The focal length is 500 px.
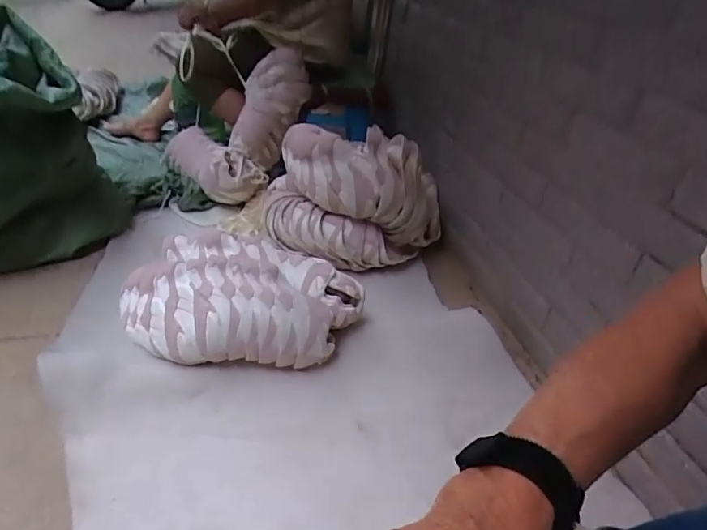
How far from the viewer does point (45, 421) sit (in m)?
0.815

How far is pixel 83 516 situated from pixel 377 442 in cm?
44.4

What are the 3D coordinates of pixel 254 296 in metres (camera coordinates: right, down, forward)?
(-0.173, 0.054, 0.871)

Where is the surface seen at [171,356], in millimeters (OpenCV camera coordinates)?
(-324, 162, 888)

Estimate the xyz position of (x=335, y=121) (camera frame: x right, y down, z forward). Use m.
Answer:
(-0.076, -0.598, 2.077)

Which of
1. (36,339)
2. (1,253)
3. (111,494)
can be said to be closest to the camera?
(111,494)

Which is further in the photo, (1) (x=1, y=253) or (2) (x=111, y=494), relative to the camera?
(1) (x=1, y=253)

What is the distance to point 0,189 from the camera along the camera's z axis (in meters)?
1.040

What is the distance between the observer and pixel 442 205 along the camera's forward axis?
1394mm

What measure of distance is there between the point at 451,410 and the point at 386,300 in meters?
0.295

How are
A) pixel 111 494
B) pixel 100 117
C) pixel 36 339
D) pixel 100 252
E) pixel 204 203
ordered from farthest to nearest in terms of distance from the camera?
pixel 100 117 > pixel 204 203 > pixel 100 252 > pixel 36 339 > pixel 111 494

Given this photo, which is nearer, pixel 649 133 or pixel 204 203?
pixel 649 133

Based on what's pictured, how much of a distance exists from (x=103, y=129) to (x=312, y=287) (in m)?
1.481

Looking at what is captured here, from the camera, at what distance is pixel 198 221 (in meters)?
1.423

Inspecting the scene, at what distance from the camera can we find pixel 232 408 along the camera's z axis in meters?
0.853

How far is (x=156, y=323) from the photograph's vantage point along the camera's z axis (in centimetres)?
87.3

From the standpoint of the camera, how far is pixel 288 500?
0.750m

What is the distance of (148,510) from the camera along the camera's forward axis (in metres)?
0.701

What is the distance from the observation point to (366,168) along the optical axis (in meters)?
1.163

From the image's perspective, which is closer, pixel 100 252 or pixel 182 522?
pixel 182 522

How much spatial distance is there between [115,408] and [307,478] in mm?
342

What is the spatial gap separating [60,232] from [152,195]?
0.334 m

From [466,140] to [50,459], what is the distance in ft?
3.047
